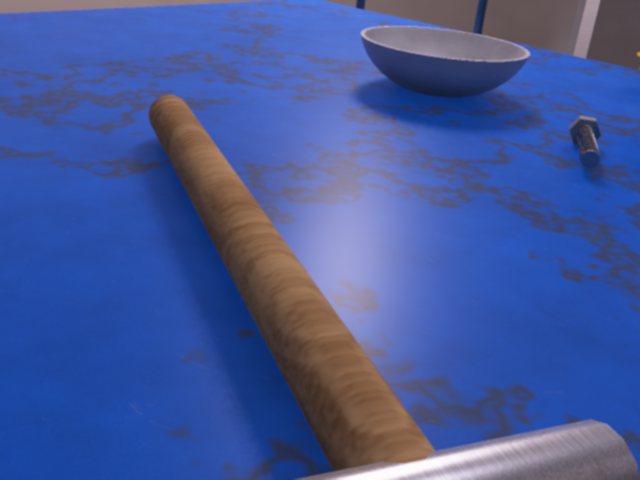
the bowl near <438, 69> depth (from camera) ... 558 mm
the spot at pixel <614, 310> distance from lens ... 298 mm
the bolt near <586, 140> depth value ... 471 mm
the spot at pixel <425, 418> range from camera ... 224 mm
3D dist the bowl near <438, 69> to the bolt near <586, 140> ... 137 mm
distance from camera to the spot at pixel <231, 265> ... 271 mm
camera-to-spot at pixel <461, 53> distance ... 670 mm
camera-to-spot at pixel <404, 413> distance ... 188 mm
